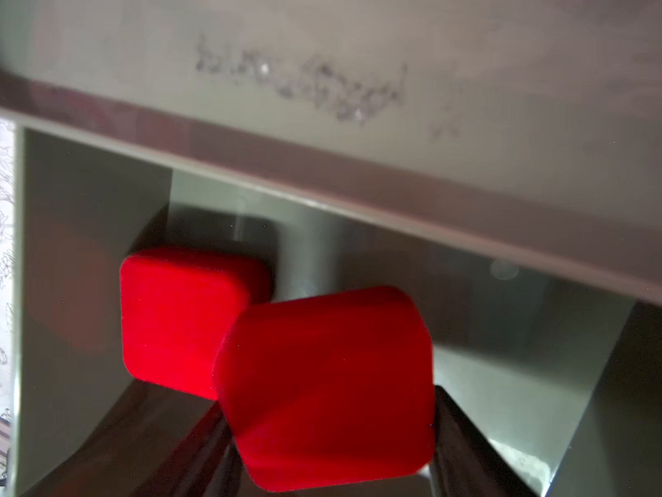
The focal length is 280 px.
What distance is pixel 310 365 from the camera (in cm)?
7.6

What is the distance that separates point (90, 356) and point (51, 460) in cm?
3.9

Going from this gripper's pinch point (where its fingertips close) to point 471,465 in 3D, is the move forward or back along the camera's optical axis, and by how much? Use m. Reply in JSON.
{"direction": "back", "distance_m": 0.032}

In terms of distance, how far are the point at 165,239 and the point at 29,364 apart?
0.060m

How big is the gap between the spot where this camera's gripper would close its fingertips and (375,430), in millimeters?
20

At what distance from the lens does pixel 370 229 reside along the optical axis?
113 millimetres

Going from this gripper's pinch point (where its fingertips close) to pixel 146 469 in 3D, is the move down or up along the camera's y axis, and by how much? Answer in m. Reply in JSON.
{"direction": "down", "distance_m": 0.047}

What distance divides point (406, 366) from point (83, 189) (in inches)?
4.55

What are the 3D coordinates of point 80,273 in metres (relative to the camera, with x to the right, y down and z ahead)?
(-0.090, 0.008, 0.102)

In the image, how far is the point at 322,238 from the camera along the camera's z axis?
11.8 cm

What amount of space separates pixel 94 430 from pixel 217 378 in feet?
0.327

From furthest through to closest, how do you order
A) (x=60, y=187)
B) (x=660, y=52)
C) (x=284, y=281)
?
(x=284, y=281) → (x=60, y=187) → (x=660, y=52)

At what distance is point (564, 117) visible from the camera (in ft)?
0.143

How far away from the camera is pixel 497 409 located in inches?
4.38

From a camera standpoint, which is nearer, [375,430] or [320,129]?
[320,129]

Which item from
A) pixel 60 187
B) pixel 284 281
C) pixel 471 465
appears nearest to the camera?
pixel 471 465

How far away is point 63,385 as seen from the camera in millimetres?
108

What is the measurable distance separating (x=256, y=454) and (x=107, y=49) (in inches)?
3.98

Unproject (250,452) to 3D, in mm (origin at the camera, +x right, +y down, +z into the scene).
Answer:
(-23, 54, 80)

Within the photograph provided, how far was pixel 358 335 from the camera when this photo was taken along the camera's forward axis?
77 mm

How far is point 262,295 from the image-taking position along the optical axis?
118mm

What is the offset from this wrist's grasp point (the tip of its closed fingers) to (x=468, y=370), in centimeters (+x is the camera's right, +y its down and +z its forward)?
(5.3, -0.3, 1.6)

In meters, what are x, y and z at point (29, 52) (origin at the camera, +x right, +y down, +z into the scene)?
(-0.071, -0.043, 0.067)

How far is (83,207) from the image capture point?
0.097 m

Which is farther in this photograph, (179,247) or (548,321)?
(179,247)

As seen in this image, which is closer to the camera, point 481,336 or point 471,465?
point 471,465

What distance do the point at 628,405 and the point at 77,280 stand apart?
190 millimetres
